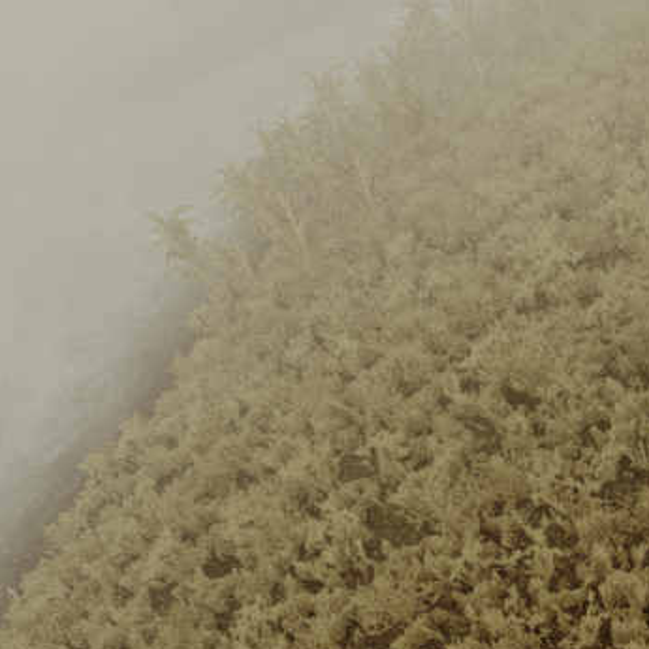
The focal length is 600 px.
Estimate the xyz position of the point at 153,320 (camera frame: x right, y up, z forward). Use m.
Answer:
(-3.74, 0.07, 12.58)

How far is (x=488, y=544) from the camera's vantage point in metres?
5.51

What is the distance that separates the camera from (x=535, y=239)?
833 cm

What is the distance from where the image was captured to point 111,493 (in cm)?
855

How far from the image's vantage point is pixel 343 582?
603 centimetres

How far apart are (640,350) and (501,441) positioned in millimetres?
1606

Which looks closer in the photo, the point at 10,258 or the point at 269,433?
the point at 269,433

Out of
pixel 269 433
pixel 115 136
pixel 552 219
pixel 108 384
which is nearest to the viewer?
pixel 269 433

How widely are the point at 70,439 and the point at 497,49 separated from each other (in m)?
11.6

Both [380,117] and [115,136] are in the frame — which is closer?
[380,117]

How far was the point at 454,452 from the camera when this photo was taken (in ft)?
21.0

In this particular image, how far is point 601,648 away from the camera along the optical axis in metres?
4.86

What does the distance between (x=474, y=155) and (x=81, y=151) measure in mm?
27481

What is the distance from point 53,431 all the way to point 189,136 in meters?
14.6

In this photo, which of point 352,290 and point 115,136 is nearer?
point 352,290

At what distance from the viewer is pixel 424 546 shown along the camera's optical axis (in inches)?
234

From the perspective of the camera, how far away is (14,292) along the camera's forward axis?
19497mm

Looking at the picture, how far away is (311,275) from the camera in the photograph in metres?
9.78

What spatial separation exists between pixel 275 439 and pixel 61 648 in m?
3.51

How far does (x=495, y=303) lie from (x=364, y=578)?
3.70m

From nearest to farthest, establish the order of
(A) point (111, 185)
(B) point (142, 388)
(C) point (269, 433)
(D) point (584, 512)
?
(D) point (584, 512)
(C) point (269, 433)
(B) point (142, 388)
(A) point (111, 185)

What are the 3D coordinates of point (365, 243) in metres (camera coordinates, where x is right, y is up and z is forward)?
(0.58, 1.27, 9.83)

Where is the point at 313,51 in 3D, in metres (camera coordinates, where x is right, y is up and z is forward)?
(-0.57, 9.77, 22.11)
